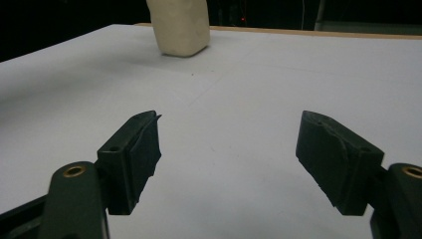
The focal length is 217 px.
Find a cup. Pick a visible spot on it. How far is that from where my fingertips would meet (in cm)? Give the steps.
Where the fingertips would meet: pixel (227, 132), depth ≈ 11.2 cm
Cup: pixel (180, 25), depth ≈ 33.9 cm
Ahead = object depth − fingertip depth = 33.9 − 11.2 = 22.7 cm
Right of the fingertips ≈ -5.6 cm
Down from the fingertips ≈ -15.4 cm
Total distance = √(ahead² + right² + down²) = √(22.7² + (-5.6)² + (-15.4)²) = 28.0 cm
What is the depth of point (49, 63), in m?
0.439
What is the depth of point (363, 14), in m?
1.331
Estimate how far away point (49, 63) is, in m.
0.438
